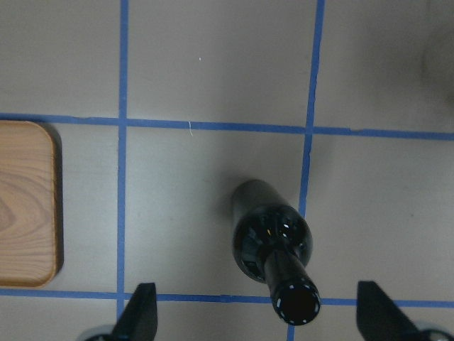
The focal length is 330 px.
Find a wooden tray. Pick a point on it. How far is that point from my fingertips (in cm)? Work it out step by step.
Where the fingertips would meet: pixel (254, 289), depth: about 16.0 cm
Wooden tray: pixel (30, 195), depth: about 43.3 cm
Ahead = object depth - fingertip depth = 43.3 - 16.0 = 27.3 cm
Right of the fingertips: about -27.6 cm
Down from the fingertips: about -2.5 cm
Total distance = sqrt(ahead^2 + right^2 + down^2) = sqrt(27.3^2 + (-27.6)^2 + (-2.5)^2) = 38.9 cm
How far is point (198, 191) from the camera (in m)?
0.441
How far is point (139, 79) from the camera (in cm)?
41.8
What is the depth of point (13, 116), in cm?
42.1
